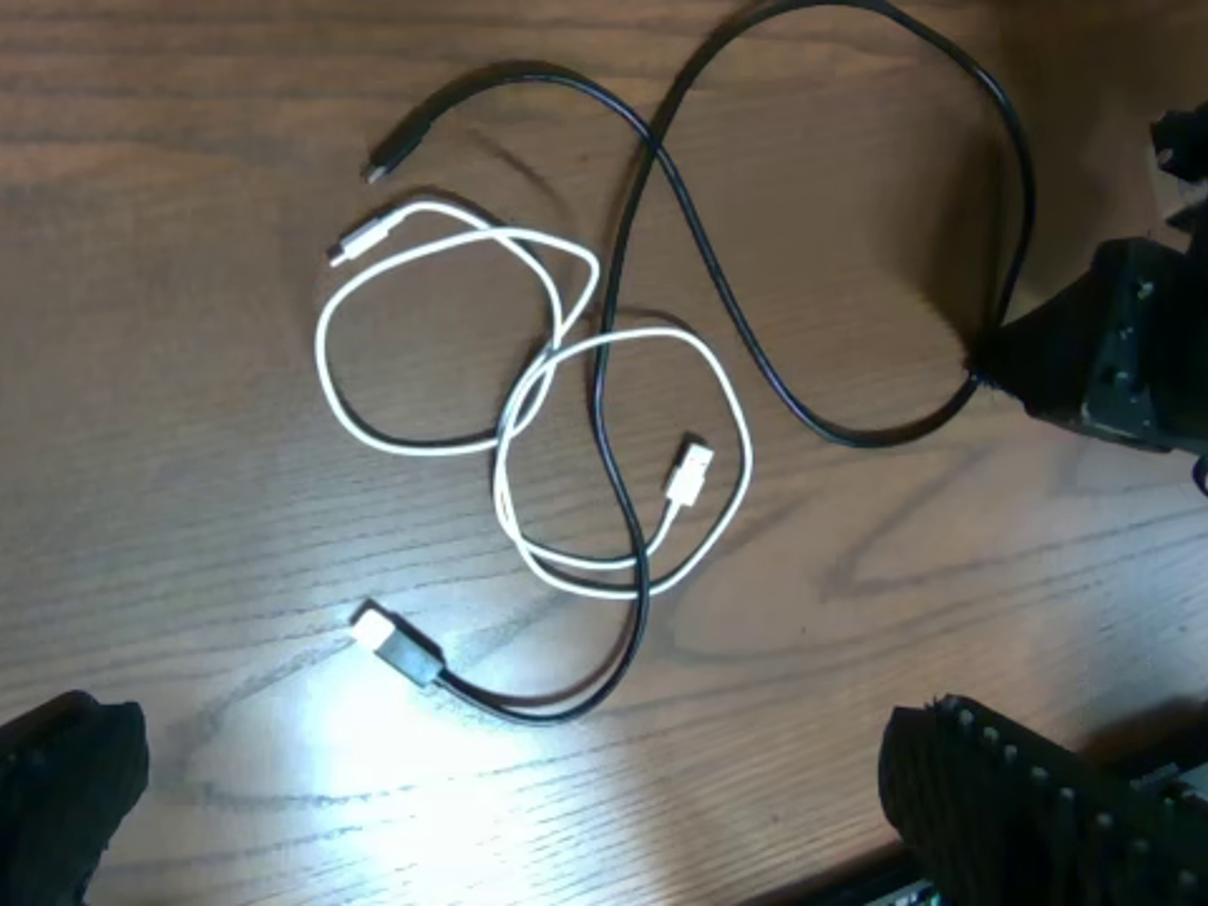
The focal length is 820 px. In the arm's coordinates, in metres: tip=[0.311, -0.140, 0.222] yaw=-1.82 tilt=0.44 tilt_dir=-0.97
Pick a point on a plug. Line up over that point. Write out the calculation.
Plug: at (381, 630)
Going straight down, the gripper lands at: (339, 467)
Error right in the picture ≈ 0.015 m
Error up in the picture ≈ -0.066 m
Picture right, in the arm's axes = (cos(yaw), sin(yaw)) = (cos(-1.82), sin(-1.82)) = (-0.247, -0.969)
Picture up, in the arm's axes = (-sin(yaw), cos(yaw)) = (0.969, -0.247)
Move = error right × picture right + error up × picture up = 0.015 × (-0.247, -0.969) + (-0.066) × (0.969, -0.247) = (-0.068, 0.002) m
Goal = tip + move = (0.311, -0.140) + (-0.068, 0.002) = (0.243, -0.138) m
Length of the move = √((-0.068)² + 0.002²) = 0.068 m
Lined up before moving (within 0.02 m)? 0.068 ≥ 0.02, so no
